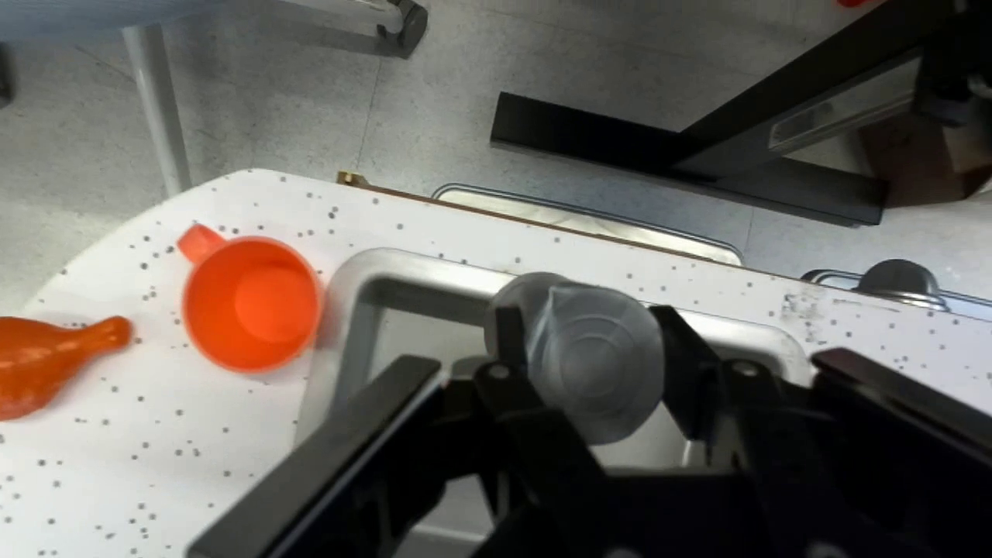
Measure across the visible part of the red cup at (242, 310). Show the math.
Physical size ≈ 5.8 cm
Opposite edges: (231, 370), (257, 236)
Size in the image = √((257 - 231)² + (370 - 236)²) = 136 px
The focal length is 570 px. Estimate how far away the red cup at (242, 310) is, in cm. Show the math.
Distance = focal length × physical size / size in the image = 570 × 5.8 / 136 = 24.3 cm
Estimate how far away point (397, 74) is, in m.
0.838
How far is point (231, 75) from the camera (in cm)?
82.0
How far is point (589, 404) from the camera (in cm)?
14.5
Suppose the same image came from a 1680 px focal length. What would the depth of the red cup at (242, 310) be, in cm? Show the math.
Distance = focal length × physical size / size in the image = 1680 × 5.8 / 136 = 71.6 cm
